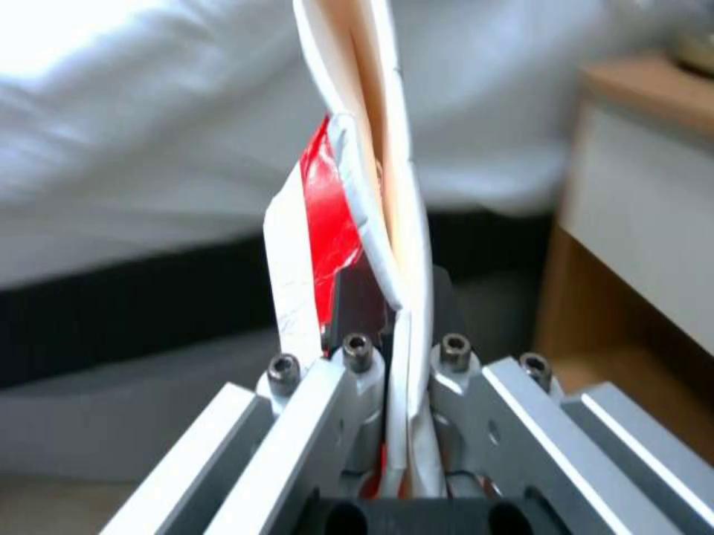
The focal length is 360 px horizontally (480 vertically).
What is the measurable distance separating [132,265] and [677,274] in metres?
0.632

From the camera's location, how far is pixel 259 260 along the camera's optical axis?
1.651 ft

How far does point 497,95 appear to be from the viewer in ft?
1.416

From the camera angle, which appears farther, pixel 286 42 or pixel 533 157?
pixel 533 157

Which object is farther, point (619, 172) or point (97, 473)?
point (97, 473)

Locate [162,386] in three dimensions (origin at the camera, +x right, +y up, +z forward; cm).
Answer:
(-29.9, -13.7, 54.9)

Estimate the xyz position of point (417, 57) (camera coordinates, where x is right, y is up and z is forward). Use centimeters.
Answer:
(6.9, 18.1, 41.5)

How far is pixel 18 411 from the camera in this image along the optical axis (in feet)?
1.802

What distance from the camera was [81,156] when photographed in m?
0.335

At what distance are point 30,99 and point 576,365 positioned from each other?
2.519 feet

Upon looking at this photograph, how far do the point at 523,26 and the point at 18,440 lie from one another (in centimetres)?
87.9

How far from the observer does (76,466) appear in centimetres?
62.8

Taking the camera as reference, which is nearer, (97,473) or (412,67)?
(412,67)

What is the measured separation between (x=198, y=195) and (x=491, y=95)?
0.355 metres

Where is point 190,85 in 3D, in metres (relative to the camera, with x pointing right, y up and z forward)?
(-0.162, 0.132, 0.346)

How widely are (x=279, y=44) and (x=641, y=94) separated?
360 mm

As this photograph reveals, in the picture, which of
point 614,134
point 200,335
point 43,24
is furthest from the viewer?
point 200,335

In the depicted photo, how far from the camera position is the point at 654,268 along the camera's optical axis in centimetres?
38.7

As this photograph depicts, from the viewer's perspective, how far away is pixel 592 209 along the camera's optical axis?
46.1 centimetres

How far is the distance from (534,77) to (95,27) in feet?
1.495

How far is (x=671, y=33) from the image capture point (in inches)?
16.76

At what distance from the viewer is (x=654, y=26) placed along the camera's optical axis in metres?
0.420

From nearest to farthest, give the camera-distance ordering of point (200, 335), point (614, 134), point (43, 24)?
point (43, 24), point (614, 134), point (200, 335)
